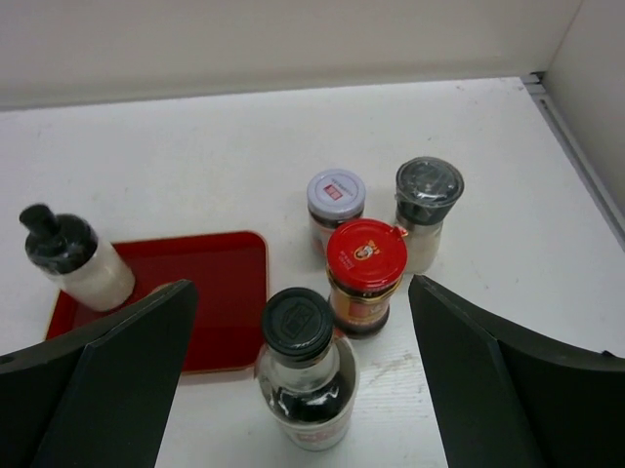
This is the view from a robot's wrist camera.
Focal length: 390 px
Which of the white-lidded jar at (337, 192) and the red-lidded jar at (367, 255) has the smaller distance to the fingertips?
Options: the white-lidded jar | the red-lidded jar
the red-lidded jar
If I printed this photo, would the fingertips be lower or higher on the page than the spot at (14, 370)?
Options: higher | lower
higher
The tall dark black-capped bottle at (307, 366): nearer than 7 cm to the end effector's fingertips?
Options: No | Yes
Yes
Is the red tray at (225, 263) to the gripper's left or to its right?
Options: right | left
left
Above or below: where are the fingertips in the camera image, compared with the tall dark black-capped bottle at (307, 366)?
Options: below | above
above
